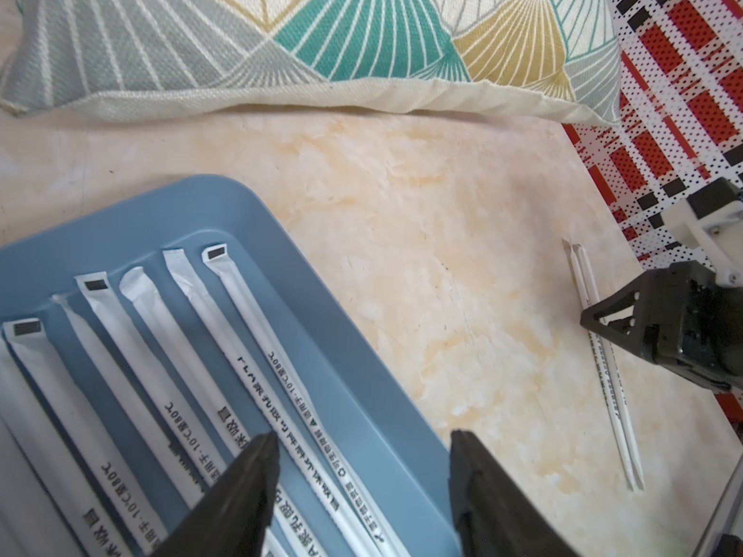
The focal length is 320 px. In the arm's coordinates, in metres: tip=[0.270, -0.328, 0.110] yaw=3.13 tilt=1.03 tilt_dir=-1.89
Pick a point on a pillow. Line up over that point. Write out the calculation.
Pillow: pixel (126, 52)
Where the gripper would land: (282, 450)
Offset right in the image: about -0.095 m
Offset up in the image: about 0.125 m
Image right, in the arm's axes = (cos(yaw), sin(yaw)) = (cos(3.13), sin(3.13)) = (-1.000, 0.012)
Image up, in the arm's axes = (-sin(yaw), cos(yaw)) = (-0.012, -1.000)
Move = offset right * image right + offset up * image up = -0.095 * (-1.000, 0.012) + 0.125 * (-0.012, -1.000) = (0.093, -0.126) m
Goal = tip + move = (0.270, -0.328) + (0.093, -0.126) = (0.363, -0.454) m
Distance to move = sqrt(0.093^2 + (-0.126)^2) = 0.157 m
Lined up already (within 0.02 m)? 0.157 >= 0.02, so no
